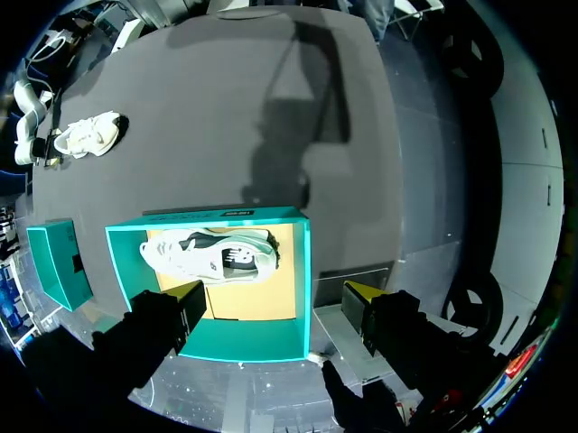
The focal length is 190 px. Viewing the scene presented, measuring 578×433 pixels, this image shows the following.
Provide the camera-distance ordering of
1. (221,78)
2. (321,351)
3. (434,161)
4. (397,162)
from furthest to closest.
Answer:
(434,161) > (321,351) > (397,162) > (221,78)

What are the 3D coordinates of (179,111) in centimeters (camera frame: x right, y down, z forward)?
(-23.8, -24.2, 35.4)

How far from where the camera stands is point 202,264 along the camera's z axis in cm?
30.5

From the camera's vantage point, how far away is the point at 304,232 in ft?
0.88

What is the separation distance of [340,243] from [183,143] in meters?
0.42

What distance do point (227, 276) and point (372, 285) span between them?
0.37m

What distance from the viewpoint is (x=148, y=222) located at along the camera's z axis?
0.911 ft

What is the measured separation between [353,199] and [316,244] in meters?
0.13

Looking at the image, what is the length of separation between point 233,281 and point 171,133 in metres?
0.35

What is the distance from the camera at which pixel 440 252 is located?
4.350 ft

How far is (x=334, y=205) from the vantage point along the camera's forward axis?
0.41m

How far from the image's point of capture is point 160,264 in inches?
12.69

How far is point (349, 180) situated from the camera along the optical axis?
0.40m

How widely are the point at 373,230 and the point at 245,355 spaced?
408 millimetres

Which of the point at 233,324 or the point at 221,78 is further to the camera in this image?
the point at 233,324

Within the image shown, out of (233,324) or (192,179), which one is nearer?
(192,179)

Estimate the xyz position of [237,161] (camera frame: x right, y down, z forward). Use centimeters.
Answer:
(-9.2, -11.0, 38.2)

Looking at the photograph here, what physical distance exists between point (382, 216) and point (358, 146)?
0.575 feet

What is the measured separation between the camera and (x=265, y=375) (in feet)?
1.60

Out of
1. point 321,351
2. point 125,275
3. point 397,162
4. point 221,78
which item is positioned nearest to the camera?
point 125,275

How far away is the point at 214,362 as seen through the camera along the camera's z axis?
468 mm

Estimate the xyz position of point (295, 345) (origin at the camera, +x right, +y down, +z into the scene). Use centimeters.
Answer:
(3.2, 28.5, 34.4)

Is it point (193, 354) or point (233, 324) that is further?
point (233, 324)
